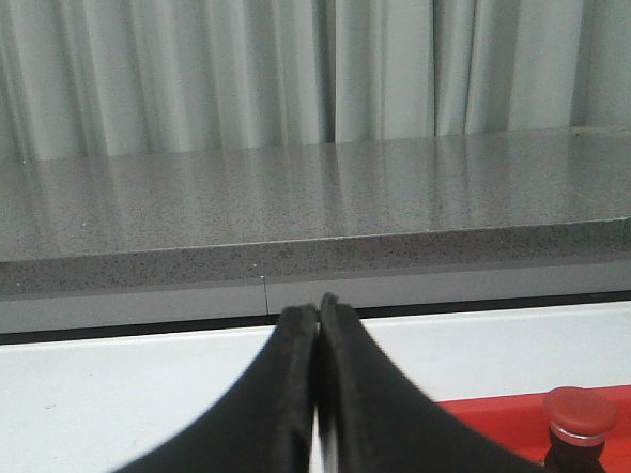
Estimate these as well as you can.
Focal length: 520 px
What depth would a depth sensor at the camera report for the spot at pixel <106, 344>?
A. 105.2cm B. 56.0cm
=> B. 56.0cm
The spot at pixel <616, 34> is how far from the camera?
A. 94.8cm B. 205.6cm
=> A. 94.8cm
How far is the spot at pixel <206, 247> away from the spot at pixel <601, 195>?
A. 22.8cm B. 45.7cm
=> B. 45.7cm
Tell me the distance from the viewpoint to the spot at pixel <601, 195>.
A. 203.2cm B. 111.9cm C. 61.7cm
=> C. 61.7cm
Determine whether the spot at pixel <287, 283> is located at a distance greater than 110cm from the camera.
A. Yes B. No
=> B. No
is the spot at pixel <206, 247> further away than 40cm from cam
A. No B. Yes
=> B. Yes
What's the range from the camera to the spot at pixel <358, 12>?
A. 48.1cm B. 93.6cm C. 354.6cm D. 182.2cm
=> B. 93.6cm
